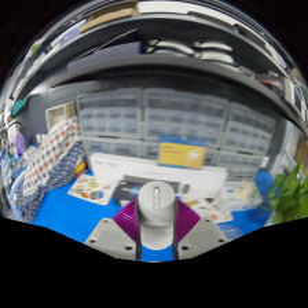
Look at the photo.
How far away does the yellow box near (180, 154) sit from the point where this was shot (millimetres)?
I'd say 367 mm.
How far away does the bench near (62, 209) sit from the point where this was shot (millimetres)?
I'd say 330 mm.
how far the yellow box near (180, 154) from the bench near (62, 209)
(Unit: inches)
About 19.8 in apart.
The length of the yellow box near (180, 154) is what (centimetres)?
My estimate is 14.3 cm.
